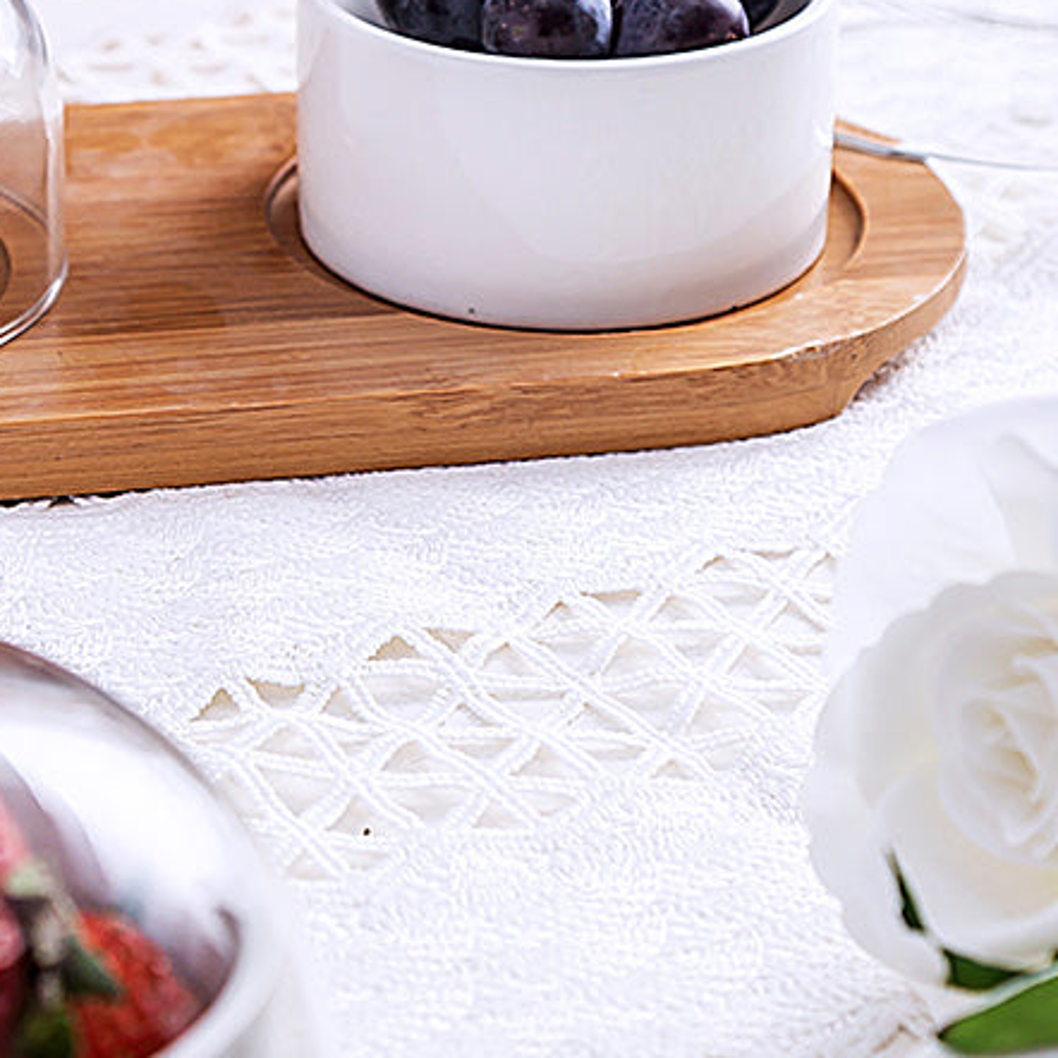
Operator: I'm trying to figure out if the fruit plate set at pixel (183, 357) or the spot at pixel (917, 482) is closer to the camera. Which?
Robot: The spot at pixel (917, 482) sits closer.
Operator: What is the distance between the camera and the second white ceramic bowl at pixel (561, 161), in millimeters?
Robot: Maybe 632 mm.
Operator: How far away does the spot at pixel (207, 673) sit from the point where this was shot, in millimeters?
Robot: I'd estimate 567 mm.
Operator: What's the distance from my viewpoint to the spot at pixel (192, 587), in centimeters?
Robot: Around 58.8 cm.
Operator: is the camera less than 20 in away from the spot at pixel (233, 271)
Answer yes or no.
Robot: No.
